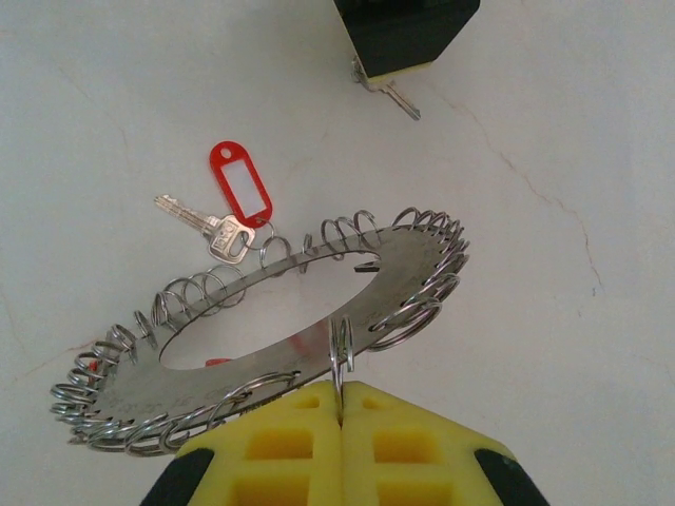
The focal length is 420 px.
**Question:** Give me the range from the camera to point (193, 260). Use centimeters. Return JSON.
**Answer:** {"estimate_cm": 21.7}

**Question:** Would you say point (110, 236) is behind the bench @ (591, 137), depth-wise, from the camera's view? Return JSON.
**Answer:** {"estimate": false}

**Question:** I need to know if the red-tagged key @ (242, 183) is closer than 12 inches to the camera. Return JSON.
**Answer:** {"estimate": true}

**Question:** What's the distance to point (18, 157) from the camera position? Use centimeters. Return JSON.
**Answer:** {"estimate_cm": 18.7}

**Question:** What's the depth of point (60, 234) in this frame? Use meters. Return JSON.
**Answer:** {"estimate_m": 0.194}

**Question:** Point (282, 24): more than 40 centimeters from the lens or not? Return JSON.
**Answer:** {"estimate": false}

